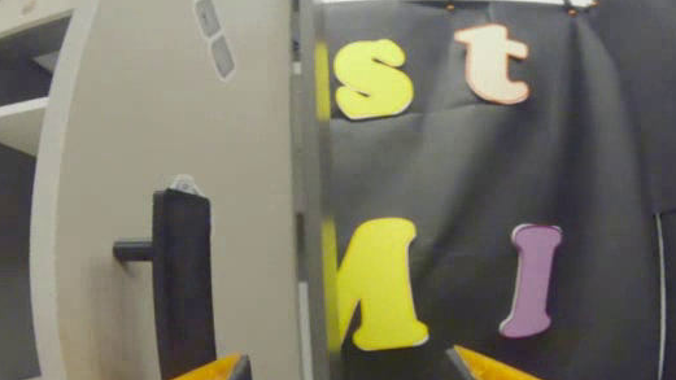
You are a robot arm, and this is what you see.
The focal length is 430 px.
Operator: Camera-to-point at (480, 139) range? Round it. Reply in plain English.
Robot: The camera is separated from the point at (480, 139) by 86 cm.
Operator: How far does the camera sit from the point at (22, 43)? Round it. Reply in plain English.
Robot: From the lens, the point at (22, 43) is about 46 cm away.
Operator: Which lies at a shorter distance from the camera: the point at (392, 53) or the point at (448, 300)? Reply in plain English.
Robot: Comparing how far the point at (392, 53) and the point at (448, 300) are from the camera, the nearer is the point at (448, 300).
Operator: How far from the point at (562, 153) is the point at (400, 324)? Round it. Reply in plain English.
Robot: The segment joining the point at (400, 324) and the point at (562, 153) has a length of 56 cm.
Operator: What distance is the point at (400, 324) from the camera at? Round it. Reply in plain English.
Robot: From the viewpoint of this photo, the point at (400, 324) is 80 cm away.
